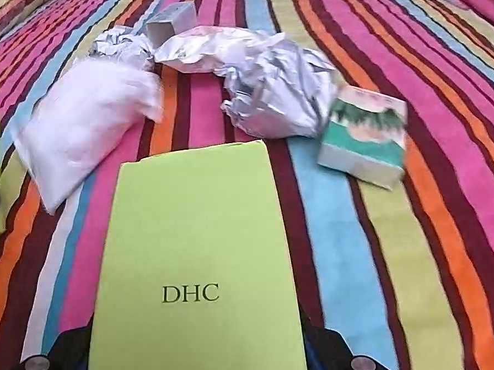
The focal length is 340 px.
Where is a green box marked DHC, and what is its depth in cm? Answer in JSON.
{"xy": [196, 280], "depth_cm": 9.0}
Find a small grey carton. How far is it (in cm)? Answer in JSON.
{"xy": [171, 17], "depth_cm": 30.2}
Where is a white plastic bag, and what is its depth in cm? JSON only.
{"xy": [91, 120], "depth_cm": 22.1}
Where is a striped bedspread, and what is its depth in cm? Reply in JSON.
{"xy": [443, 192], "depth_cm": 17.5}
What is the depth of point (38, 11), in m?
0.720
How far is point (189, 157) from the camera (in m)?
0.120
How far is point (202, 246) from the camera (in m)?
0.097
